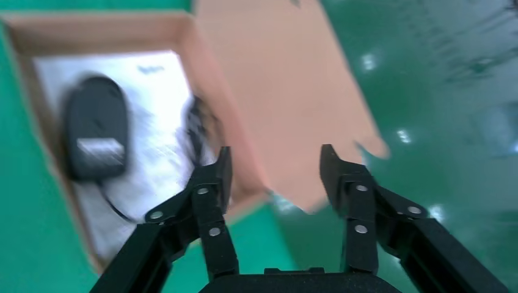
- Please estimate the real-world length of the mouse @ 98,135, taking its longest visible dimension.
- Approx. 113 millimetres
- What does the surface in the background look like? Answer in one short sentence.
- It is a green surface, with a glossy, reflective look on the right.
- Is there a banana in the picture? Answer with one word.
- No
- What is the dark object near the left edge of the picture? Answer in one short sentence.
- It appears to be a black computer mouse with a cable.
